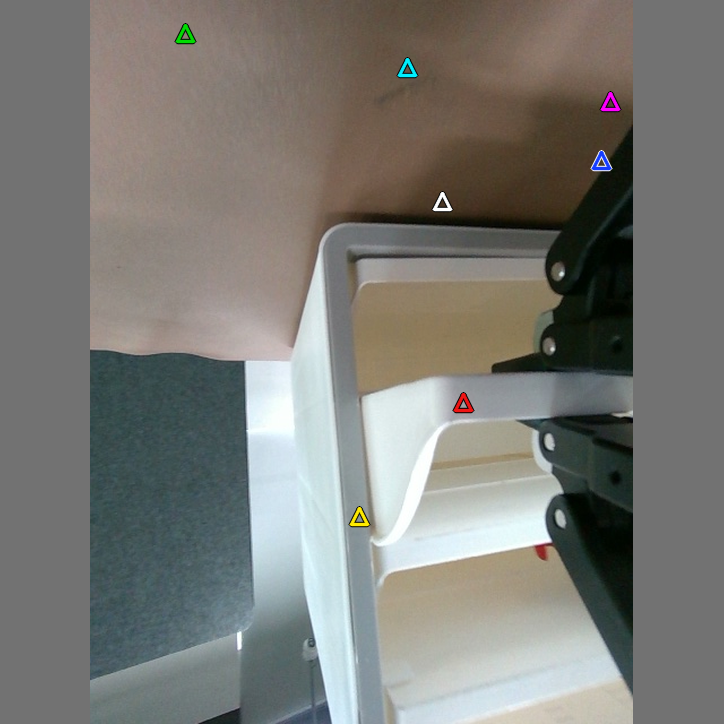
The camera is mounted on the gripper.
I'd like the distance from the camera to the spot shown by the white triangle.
8.0 inches
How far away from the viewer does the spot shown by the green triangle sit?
4.3 inches
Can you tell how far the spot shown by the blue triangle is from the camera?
7.0 inches
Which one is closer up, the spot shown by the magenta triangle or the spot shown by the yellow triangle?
The spot shown by the magenta triangle
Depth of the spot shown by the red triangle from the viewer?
4.8 inches
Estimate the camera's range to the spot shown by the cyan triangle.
4.9 inches
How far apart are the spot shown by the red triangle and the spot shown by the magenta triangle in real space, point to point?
4.4 inches
